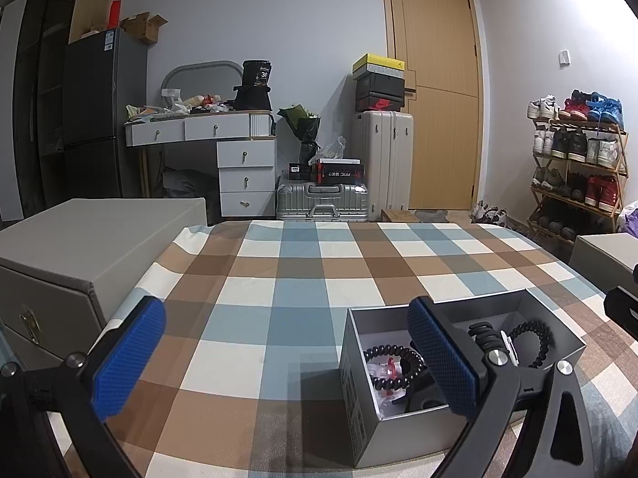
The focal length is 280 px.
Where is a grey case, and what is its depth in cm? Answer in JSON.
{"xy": [302, 201], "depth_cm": 142.7}
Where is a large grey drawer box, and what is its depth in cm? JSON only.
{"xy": [64, 267], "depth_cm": 26.5}
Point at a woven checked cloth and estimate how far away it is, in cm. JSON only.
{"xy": [235, 404], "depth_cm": 17.4}
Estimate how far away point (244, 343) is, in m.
0.242
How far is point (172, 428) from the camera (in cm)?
14.6
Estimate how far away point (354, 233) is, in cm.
51.1
